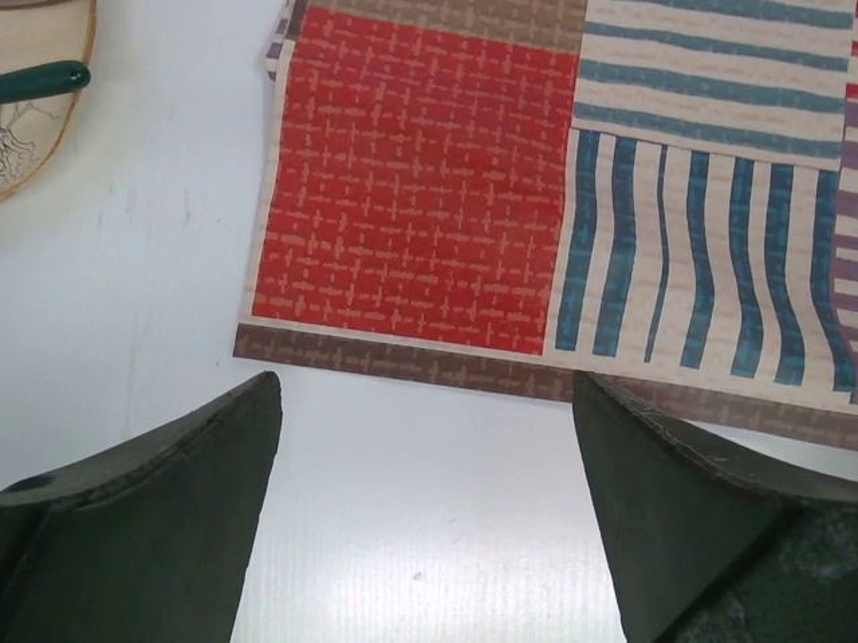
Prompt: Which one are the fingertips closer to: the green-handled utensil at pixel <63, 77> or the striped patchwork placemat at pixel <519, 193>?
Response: striped patchwork placemat

